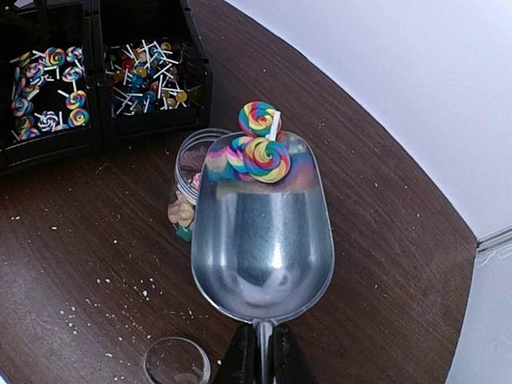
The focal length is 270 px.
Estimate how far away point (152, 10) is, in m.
0.275
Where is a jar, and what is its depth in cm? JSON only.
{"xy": [193, 151], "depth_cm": 20.5}
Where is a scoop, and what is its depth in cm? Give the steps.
Location: (264, 247)
Opposite edges: (191, 258), (334, 258)
Size in the image = 334 − 191 = 143 px
Actual size ≈ 5.8 cm
Distance = focal length × actual size / size in the image = 270 × 5.8 / 143 = 11.0 cm
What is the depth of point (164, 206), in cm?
28.9
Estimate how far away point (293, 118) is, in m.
0.428
